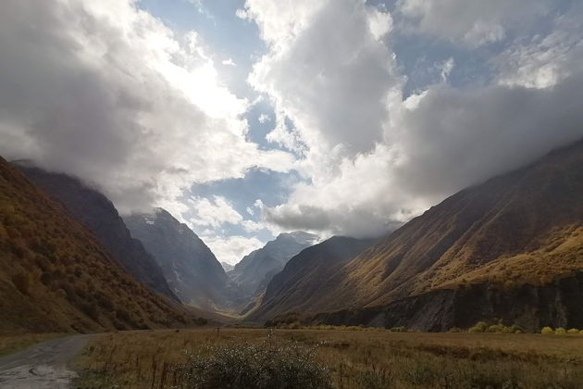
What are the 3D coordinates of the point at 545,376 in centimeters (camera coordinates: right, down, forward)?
(1086, 777, 1688)

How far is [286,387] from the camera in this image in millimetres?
11195

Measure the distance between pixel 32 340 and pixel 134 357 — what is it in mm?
12801

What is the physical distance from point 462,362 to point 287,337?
22.8 meters

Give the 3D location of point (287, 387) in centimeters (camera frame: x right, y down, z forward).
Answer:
(-12, 548, 1122)

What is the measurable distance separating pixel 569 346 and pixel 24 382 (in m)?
40.2

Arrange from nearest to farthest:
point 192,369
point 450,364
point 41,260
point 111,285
1. point 192,369
2. point 450,364
3. point 41,260
4. point 111,285

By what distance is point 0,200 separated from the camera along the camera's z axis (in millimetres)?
62156

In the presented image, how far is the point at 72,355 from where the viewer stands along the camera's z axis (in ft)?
69.5

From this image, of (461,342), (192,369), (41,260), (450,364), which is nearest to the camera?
(192,369)

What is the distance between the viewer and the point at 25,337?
28828 mm

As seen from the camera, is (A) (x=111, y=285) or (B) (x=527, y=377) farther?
(A) (x=111, y=285)

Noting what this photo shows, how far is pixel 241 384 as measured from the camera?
36.9 ft

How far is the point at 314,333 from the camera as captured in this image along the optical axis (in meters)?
46.8

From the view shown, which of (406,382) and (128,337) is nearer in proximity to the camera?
(406,382)

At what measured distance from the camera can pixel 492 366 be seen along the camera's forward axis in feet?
61.8

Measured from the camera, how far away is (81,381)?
13.6m

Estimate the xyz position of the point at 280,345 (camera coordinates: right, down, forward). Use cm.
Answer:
(-41, 583, 1520)

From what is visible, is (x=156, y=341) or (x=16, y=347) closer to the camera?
(x=16, y=347)

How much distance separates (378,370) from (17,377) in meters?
14.4

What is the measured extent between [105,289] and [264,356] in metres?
67.0

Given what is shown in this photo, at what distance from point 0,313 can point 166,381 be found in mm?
27689

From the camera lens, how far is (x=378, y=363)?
2112cm
